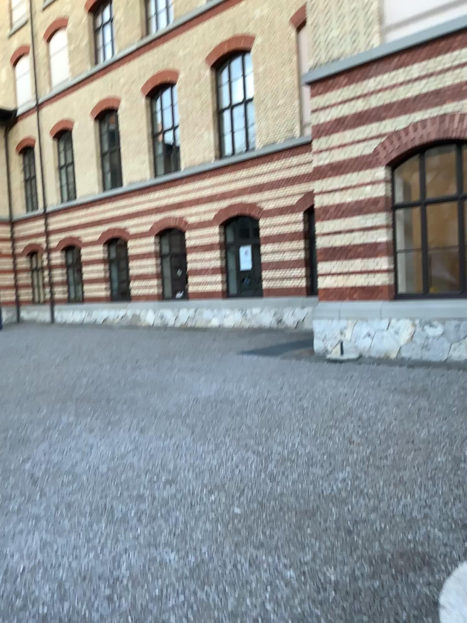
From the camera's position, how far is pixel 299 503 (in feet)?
11.5

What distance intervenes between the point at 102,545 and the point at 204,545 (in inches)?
24.3

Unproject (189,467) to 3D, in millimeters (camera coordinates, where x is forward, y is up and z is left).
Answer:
(4258, -1338, 352)

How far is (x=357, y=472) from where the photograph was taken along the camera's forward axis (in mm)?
3943

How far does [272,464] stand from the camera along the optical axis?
4.22m

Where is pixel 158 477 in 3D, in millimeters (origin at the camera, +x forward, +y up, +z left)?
(4086, -1361, 588)

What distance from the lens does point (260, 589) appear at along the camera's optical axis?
8.48 ft

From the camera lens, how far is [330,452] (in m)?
4.38

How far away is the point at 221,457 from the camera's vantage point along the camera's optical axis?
14.6 feet

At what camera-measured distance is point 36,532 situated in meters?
3.30

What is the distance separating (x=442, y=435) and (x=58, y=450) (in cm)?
347

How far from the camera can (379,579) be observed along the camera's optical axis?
2.59m

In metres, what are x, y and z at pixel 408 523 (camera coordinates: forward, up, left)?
(3.13, -1.32, -1.07)

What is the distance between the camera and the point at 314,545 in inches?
116

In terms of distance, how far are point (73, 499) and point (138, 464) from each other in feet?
2.33
